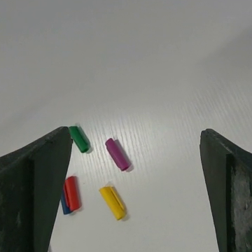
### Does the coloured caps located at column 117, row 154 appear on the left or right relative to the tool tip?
left

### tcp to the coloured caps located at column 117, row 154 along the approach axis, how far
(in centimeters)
7.6 centimeters

